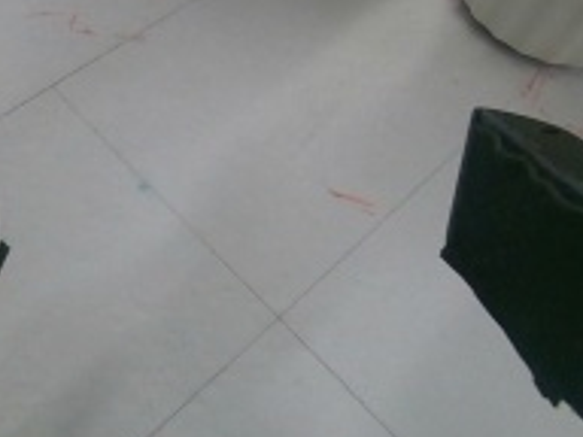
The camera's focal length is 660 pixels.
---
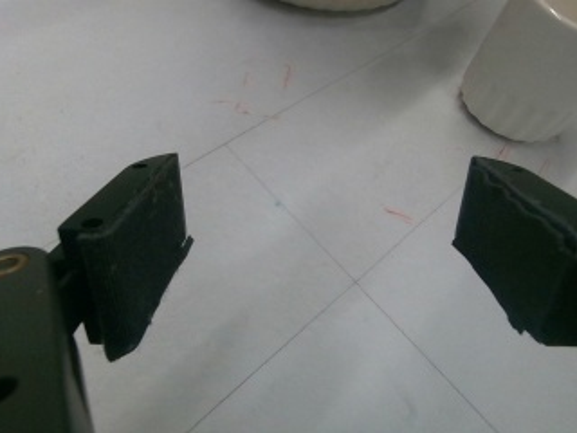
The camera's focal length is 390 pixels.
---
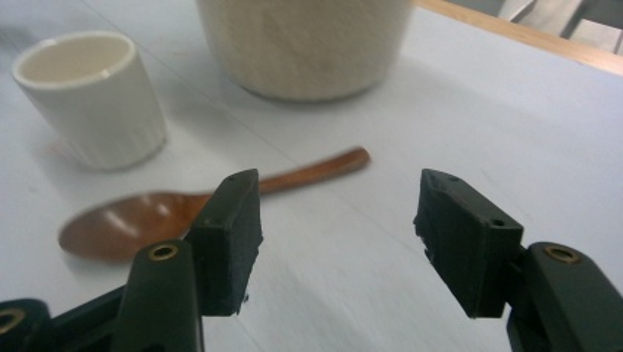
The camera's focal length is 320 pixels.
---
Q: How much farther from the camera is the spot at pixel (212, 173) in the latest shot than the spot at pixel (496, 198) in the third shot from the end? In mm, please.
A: 118 mm
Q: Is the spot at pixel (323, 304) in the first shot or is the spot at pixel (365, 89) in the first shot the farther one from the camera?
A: The spot at pixel (365, 89) in the first shot
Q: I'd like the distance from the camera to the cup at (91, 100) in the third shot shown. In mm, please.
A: 173 mm
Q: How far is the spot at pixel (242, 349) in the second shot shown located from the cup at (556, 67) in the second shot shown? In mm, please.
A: 182 mm
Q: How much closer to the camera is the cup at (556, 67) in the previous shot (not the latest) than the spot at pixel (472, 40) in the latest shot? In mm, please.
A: 178 mm
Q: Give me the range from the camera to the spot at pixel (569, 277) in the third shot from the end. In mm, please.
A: 87 mm
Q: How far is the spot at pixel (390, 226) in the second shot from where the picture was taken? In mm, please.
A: 183 mm
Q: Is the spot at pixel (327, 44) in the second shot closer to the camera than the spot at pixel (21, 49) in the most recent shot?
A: Yes
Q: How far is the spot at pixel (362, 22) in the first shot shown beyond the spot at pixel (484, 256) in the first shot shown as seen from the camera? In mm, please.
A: 120 mm
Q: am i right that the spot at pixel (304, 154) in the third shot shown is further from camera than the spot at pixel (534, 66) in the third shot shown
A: No
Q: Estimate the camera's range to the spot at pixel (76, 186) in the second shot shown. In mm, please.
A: 175 mm
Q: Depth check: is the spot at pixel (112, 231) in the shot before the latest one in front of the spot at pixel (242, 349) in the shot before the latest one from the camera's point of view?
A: Yes
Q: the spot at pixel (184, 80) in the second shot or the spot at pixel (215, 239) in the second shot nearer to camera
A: The spot at pixel (215, 239) in the second shot
